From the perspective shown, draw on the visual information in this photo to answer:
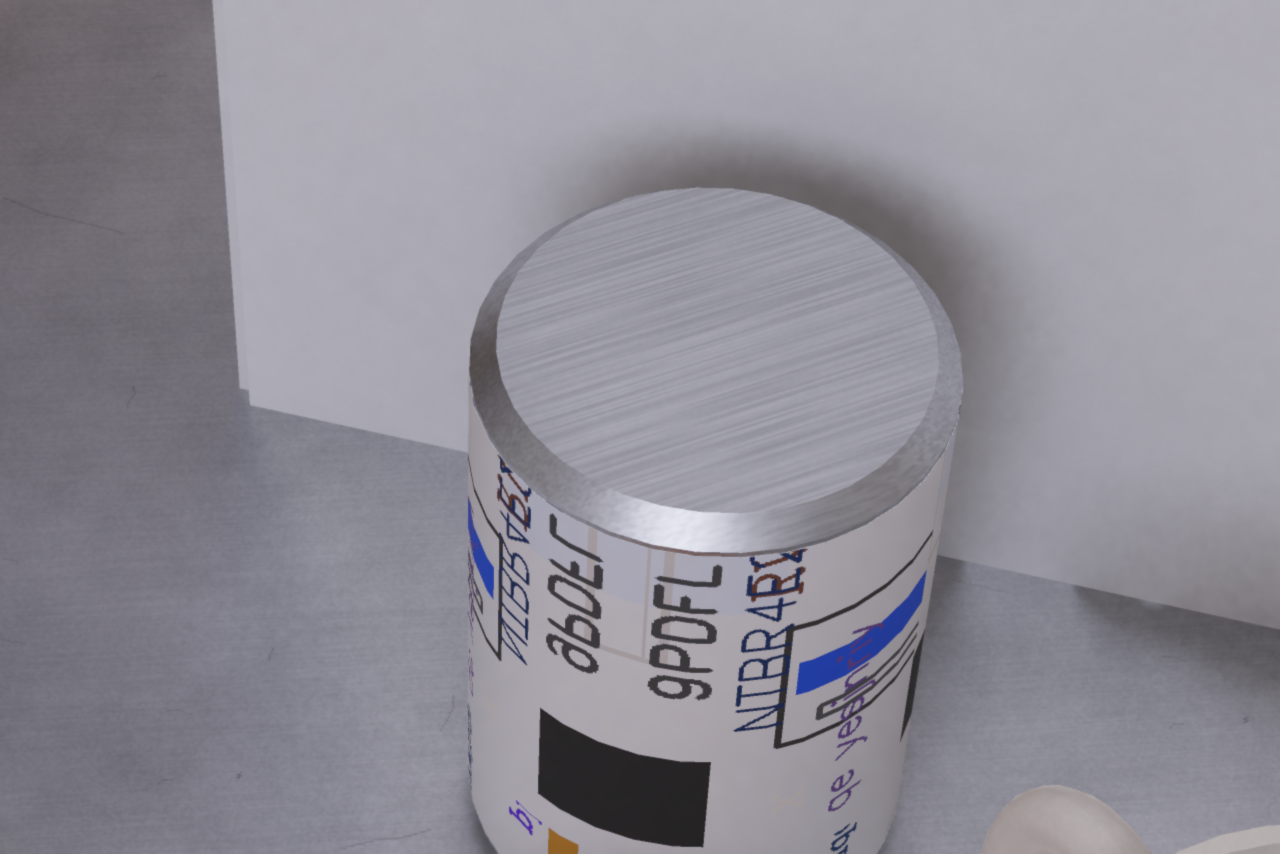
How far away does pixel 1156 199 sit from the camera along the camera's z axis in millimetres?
565

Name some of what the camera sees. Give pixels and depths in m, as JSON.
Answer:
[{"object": "can", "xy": [701, 529], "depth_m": 0.503}]

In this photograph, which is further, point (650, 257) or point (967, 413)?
point (967, 413)

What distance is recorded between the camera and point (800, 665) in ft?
1.730

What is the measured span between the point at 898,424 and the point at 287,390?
0.173m

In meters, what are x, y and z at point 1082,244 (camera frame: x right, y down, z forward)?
(0.072, -0.030, 0.577)

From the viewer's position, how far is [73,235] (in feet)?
2.256

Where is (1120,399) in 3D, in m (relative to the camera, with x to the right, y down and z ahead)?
(0.082, -0.005, 0.601)

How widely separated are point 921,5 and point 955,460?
0.104m

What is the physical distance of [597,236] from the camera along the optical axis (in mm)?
539

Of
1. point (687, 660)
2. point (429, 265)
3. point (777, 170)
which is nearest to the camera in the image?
point (687, 660)

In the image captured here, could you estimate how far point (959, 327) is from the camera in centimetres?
59.8

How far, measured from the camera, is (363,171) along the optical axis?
0.606 metres

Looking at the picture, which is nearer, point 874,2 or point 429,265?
point 874,2

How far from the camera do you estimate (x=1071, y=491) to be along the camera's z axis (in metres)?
0.621

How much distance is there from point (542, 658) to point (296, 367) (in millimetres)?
130

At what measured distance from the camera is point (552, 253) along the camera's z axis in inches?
21.09

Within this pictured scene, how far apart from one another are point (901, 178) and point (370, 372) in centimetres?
11.9
